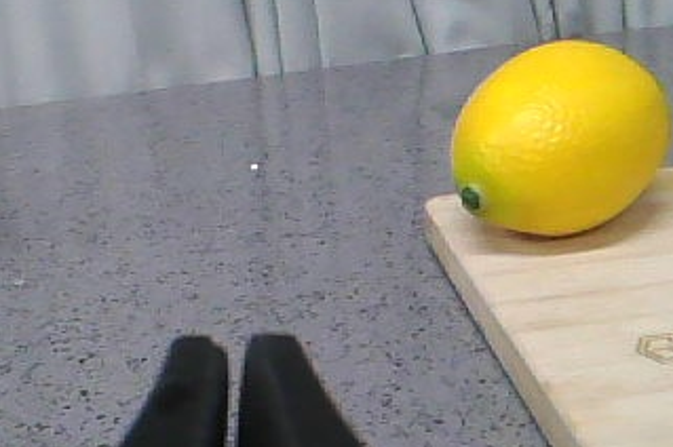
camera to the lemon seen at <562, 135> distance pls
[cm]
Roughly 35.2 centimeters from the viewpoint.
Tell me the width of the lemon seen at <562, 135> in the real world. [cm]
Approximately 7.7 centimeters.
